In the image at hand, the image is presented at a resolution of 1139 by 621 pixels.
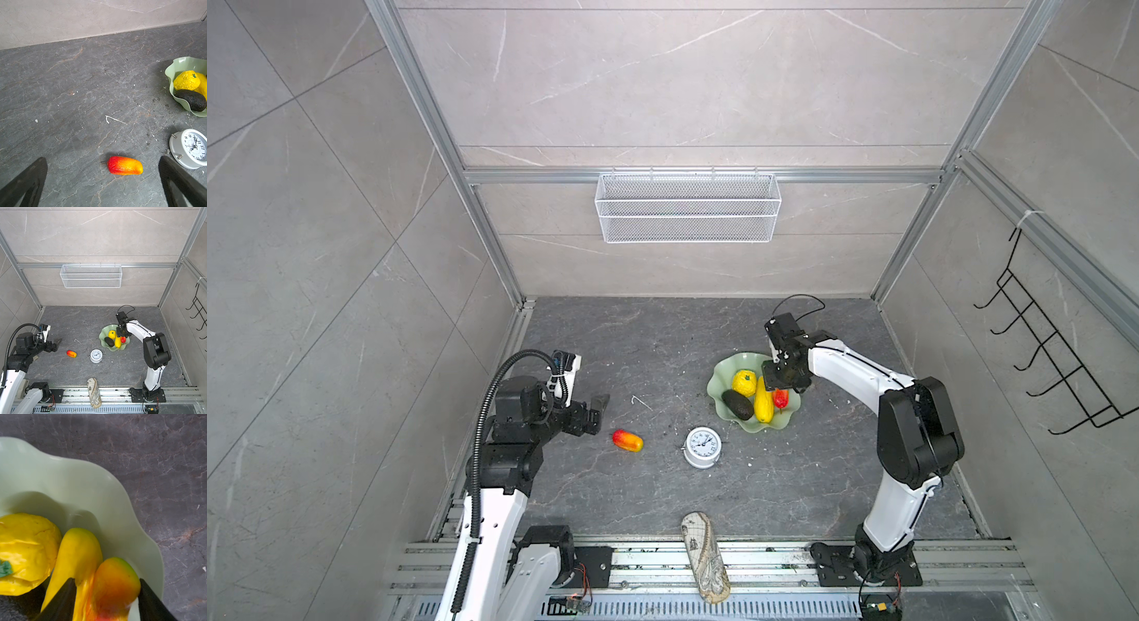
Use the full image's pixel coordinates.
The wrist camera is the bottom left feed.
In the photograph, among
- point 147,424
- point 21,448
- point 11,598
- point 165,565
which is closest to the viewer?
point 21,448

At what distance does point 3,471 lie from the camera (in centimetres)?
9.4

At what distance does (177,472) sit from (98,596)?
0.514 ft

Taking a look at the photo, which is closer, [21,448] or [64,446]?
[21,448]

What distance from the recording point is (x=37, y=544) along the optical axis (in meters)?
0.097

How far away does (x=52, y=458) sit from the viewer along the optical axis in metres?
0.083

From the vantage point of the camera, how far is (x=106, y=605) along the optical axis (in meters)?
0.082

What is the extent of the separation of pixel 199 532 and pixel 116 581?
146mm

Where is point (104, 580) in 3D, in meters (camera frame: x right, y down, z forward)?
(0.001, 0.044, 0.088)

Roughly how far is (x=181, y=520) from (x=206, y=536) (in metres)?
0.044

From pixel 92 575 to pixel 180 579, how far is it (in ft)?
0.470

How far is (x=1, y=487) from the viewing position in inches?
4.06

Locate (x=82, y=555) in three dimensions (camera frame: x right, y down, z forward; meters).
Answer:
(-0.018, 0.030, 0.102)

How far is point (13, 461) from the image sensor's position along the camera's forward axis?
8.9cm

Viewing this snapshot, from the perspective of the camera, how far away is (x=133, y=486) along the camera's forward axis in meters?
0.145

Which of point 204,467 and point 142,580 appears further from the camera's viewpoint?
point 204,467

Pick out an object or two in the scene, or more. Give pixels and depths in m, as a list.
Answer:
- red-orange mango [114,584]: 0.083 m
- bumpy yellow fruit [14,553]: 0.088 m
- mint-green fruit bowl [55,473]: 0.093 m
- long yellow fruit [78,553]: 0.101 m

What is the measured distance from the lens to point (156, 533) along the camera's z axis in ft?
0.506
